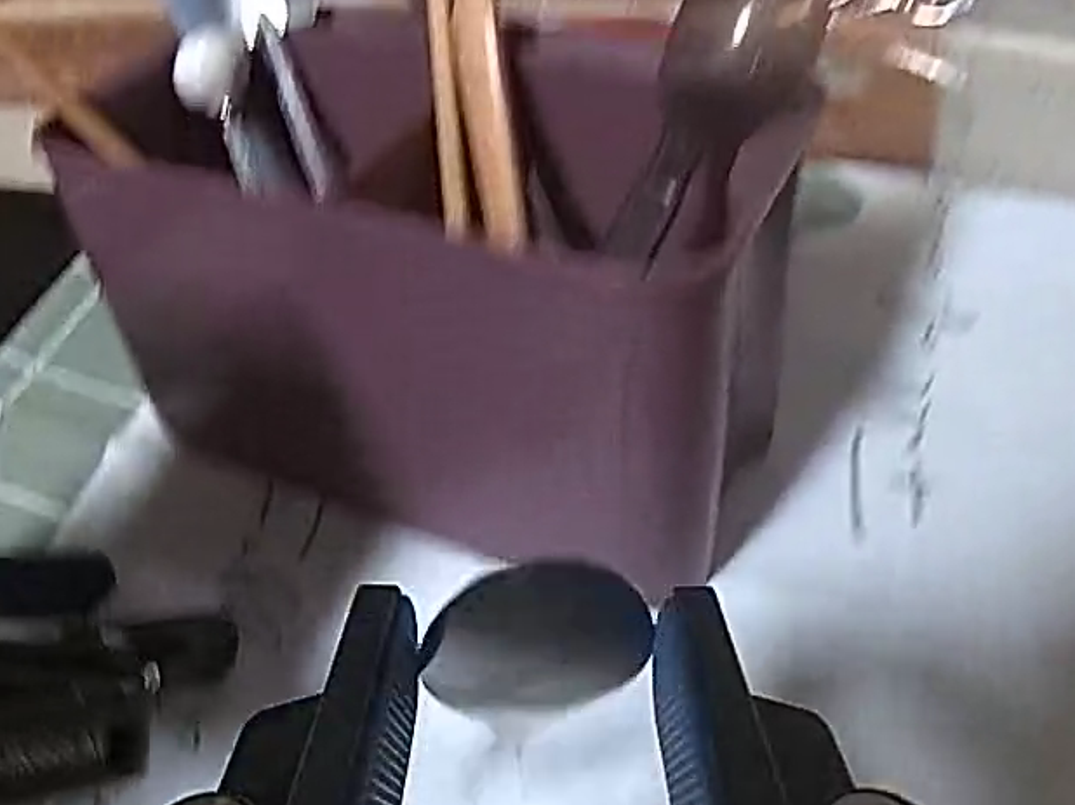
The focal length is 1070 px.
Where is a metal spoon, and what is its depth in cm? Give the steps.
Location: (534, 642)
Edges: (536, 562), (540, 712)
Span in the image = √((540 - 536)² + (712 - 562)²) = 150 px
True span ≈ 2.0 cm
Depth = focal length · true span / span in the image = 1070 · 2.0 / 150 = 14.3 cm
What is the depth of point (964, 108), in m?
0.36
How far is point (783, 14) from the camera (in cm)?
22.2
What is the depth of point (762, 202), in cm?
20.5
